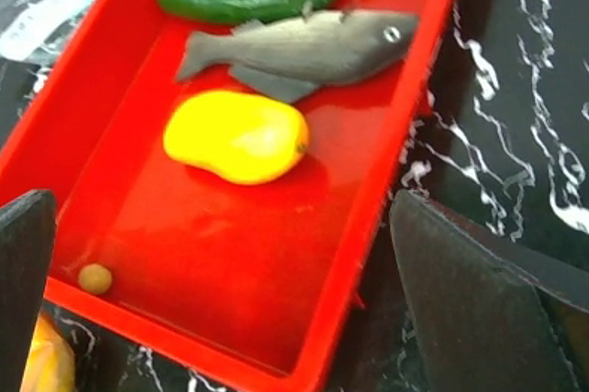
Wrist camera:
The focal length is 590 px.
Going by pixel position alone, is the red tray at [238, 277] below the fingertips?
yep
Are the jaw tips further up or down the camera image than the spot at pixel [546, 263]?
up
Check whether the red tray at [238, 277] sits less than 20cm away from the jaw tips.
nope
